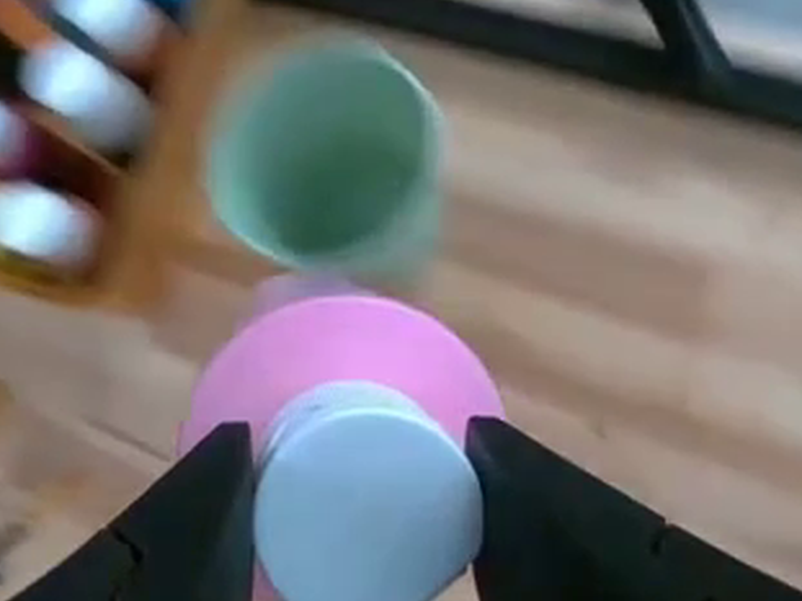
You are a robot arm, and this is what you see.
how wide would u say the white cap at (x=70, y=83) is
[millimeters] 25mm.
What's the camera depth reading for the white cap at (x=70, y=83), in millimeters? 327mm.
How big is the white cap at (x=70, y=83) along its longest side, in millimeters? 54mm.
